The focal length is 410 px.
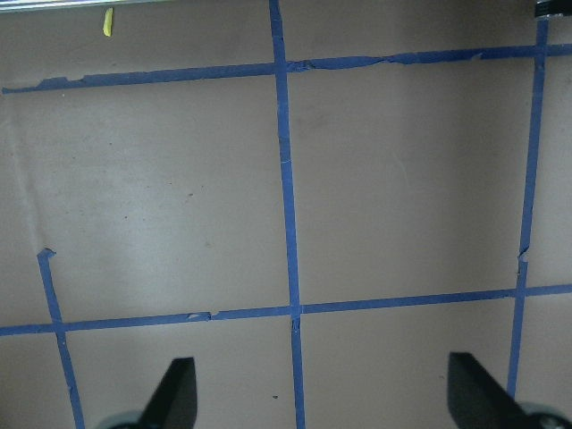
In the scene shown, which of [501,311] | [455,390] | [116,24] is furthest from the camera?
[501,311]

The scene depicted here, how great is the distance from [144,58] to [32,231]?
20.1 cm

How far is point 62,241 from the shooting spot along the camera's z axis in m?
0.408

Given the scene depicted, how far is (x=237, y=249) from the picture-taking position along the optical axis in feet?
1.367

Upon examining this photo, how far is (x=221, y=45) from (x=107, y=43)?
0.100 m

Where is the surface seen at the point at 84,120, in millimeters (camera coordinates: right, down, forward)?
(-189, -86, 380)

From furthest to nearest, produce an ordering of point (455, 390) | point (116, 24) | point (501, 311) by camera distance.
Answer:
point (501, 311) > point (116, 24) > point (455, 390)

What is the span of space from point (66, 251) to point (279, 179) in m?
0.224

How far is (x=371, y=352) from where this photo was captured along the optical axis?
1.480 ft

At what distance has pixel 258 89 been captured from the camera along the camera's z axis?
379 millimetres

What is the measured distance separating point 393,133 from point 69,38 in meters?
0.305

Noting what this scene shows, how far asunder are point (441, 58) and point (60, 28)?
0.341m

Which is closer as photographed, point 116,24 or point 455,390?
point 455,390

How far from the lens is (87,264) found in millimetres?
415

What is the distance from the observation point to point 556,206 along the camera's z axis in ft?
1.371

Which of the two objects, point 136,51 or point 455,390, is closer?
point 455,390

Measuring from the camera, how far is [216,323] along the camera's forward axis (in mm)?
436

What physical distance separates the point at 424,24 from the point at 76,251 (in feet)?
1.297

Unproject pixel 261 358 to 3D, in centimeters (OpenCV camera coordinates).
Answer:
(-3.1, 15.7, 44.8)

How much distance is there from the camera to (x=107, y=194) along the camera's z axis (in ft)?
1.306

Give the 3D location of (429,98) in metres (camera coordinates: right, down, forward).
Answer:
(0.131, -0.108, 0.387)

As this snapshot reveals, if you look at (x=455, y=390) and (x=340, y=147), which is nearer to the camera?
(x=455, y=390)

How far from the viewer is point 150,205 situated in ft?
1.319
